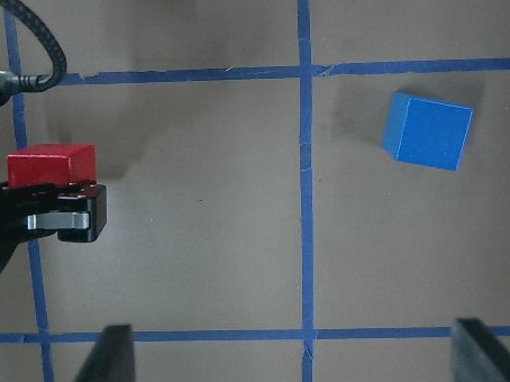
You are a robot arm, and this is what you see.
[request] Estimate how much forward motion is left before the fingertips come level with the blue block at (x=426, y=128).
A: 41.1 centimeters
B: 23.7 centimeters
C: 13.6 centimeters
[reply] B
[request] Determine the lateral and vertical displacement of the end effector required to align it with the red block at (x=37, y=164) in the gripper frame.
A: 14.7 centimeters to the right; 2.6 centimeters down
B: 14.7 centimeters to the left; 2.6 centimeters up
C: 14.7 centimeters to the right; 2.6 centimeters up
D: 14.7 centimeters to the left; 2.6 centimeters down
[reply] B
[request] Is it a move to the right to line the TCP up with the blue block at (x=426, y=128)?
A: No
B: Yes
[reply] B
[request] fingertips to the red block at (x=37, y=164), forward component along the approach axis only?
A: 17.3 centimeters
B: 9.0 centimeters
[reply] A
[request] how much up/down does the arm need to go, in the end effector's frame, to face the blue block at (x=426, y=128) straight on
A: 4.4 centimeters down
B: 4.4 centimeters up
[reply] B
